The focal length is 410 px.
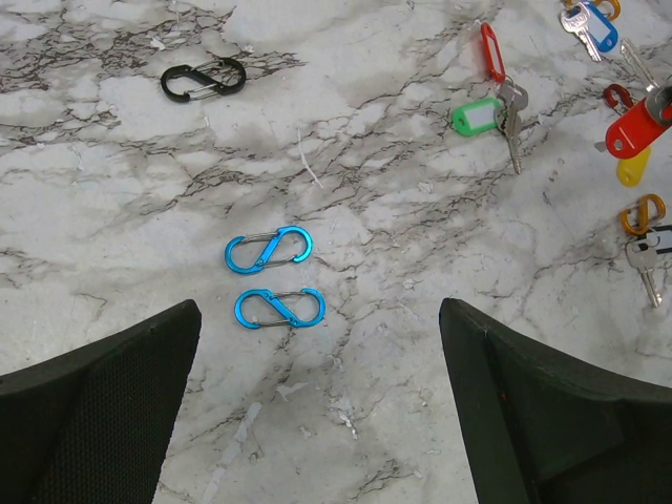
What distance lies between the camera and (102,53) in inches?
9.52

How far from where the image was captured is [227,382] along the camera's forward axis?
226 millimetres

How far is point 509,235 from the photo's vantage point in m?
0.291

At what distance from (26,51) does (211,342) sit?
19.5cm

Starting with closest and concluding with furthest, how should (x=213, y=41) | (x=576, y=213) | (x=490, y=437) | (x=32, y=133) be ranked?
(x=490, y=437) < (x=32, y=133) < (x=213, y=41) < (x=576, y=213)

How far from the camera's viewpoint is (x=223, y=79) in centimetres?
25.8

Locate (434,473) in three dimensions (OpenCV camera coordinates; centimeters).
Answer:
(5.7, 13.0, 24.6)

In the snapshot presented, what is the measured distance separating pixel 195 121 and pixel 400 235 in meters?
0.146

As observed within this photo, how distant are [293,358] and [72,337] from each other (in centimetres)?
11.6

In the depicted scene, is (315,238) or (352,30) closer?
(315,238)

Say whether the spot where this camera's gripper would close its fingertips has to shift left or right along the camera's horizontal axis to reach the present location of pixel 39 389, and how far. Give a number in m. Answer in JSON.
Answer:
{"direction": "left", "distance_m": 0.045}

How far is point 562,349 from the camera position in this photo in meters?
0.285

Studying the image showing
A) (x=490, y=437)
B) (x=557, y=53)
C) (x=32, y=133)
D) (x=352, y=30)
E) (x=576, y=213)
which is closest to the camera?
(x=490, y=437)

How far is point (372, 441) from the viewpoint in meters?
0.240

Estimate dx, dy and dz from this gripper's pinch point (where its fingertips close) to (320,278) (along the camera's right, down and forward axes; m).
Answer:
(-0.004, -0.006, 0.101)

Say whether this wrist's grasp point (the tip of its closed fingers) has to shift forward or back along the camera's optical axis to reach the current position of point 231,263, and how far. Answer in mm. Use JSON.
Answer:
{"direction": "forward", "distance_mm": 84}

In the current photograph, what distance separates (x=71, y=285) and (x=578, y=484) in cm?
23.5

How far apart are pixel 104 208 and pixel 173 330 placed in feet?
0.456

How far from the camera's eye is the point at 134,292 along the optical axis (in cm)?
22.3

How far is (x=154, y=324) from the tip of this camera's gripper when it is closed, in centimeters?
5.7

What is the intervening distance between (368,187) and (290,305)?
0.302ft

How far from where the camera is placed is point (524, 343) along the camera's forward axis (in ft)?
0.323

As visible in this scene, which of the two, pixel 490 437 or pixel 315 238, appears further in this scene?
pixel 315 238

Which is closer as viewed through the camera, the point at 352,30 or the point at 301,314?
the point at 301,314

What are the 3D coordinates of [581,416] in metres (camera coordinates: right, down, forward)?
(0.038, 0.025, 0.065)

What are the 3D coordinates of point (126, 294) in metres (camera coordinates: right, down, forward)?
(-0.115, 0.020, 0.221)

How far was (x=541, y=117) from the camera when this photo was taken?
0.320 metres
